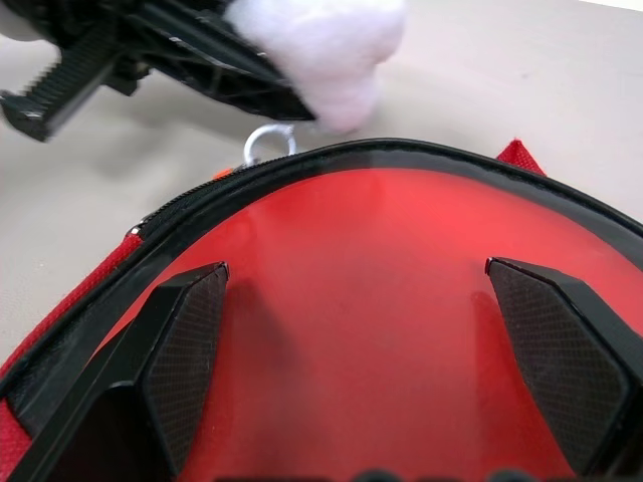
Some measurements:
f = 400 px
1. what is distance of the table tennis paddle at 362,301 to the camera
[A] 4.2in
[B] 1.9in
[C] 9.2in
[A]
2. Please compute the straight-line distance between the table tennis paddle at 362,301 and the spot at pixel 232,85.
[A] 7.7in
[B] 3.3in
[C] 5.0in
[B]
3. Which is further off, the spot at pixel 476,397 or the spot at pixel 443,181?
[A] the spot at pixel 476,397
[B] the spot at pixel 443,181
[B]
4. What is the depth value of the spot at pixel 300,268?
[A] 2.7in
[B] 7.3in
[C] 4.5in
[C]
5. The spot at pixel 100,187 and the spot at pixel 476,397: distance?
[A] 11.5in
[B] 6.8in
[B]
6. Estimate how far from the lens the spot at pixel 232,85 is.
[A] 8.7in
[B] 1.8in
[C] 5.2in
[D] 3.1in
[C]
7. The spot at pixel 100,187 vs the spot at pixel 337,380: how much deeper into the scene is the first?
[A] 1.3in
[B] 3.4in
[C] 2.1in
[B]
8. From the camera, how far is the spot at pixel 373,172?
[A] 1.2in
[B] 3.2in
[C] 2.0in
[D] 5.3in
[D]
